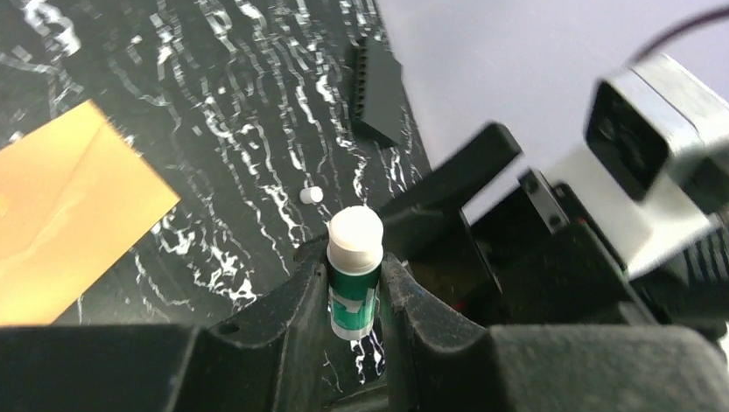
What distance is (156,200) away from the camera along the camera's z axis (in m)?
0.340

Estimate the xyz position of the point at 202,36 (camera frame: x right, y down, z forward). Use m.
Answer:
(-0.174, -0.182, 0.402)

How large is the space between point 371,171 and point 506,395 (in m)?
0.589

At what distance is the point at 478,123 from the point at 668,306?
0.585m

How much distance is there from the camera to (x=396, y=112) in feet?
2.143

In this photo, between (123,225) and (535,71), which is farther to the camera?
(535,71)

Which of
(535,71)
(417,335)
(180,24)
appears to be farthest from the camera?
(535,71)

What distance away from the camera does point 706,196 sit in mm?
131

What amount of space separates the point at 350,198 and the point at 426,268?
35.0 centimetres

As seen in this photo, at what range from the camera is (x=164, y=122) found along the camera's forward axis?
0.358 m

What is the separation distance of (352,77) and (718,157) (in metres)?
0.542

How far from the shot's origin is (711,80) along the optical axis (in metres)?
0.536

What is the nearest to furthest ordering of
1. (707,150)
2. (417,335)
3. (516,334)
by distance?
(516,334) < (417,335) < (707,150)

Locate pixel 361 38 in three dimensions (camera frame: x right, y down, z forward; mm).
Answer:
(-4, -276, 622)

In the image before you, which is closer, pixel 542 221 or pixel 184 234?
pixel 542 221

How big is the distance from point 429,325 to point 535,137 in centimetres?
69.7

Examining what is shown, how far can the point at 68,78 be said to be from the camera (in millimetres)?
299

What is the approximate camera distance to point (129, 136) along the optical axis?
1.085ft

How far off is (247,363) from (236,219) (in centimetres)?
38.3

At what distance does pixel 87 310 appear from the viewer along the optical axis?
28.9 centimetres

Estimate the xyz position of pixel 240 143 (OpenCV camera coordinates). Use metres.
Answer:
(-0.139, -0.069, 0.422)

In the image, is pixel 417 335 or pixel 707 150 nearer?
pixel 417 335

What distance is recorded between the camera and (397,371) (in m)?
0.085
